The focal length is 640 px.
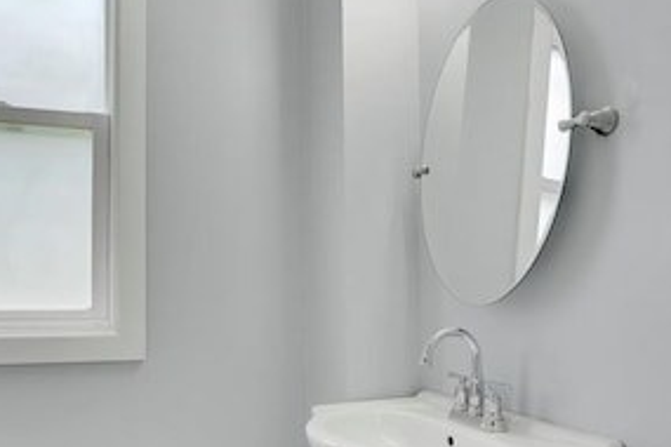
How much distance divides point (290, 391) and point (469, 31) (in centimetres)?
114

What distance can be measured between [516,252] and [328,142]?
2.28 feet

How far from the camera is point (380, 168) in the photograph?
1834 mm

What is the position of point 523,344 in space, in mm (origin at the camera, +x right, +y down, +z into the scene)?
(411, 274, 1439)

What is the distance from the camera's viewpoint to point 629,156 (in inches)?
48.1

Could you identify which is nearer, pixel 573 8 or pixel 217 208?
pixel 573 8

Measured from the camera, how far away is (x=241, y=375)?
6.26 ft

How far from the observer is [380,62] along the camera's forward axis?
73.4 inches

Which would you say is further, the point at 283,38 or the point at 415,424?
the point at 283,38

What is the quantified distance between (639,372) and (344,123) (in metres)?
0.99

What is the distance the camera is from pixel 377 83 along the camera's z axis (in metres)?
1.85

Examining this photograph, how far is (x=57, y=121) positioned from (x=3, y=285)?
483 mm

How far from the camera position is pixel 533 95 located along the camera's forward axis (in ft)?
4.70

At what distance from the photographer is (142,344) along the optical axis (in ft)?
5.74

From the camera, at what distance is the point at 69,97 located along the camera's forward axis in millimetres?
1842

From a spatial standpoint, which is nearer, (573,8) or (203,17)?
(573,8)

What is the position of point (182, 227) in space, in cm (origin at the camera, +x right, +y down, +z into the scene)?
(-46, 2, 188)

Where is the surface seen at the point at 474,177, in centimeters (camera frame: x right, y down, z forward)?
(32, -10, 158)

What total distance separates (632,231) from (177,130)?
49.4 inches

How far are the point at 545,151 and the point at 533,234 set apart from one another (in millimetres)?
171

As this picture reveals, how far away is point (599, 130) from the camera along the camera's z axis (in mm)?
1279
